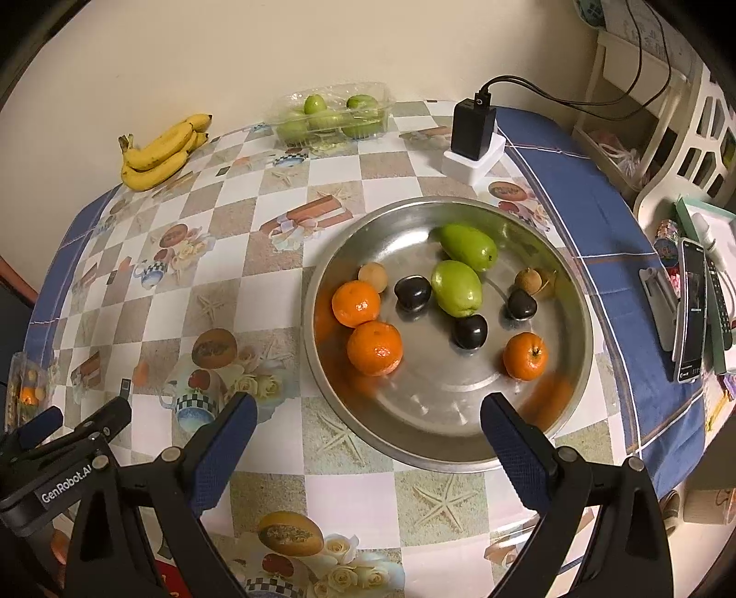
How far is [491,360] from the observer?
0.212 m

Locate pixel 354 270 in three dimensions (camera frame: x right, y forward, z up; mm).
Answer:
(-11, 244, 40)

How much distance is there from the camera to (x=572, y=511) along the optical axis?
0.042 m

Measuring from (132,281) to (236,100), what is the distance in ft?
1.260

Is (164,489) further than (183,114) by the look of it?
No

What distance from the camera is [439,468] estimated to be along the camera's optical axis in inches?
6.01

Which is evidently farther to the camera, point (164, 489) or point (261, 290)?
point (261, 290)

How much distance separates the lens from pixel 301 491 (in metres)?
0.179

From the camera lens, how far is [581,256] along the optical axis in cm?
24.7

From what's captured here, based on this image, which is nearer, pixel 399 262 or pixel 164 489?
pixel 164 489

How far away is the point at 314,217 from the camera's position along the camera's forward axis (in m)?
0.294

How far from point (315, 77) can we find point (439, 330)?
49.0 cm

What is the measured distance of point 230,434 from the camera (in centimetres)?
8.5

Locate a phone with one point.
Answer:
[690,313]

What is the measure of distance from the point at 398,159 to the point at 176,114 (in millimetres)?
473

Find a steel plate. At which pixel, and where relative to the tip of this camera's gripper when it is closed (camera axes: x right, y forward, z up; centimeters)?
(437, 414), offset (5.2, 7.0, -3.7)

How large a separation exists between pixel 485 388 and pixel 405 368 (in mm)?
66

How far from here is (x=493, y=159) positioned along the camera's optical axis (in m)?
0.303

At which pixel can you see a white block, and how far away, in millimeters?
(464, 167), 284 millimeters

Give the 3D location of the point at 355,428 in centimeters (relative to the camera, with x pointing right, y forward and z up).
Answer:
(-0.7, 16.8, -7.1)
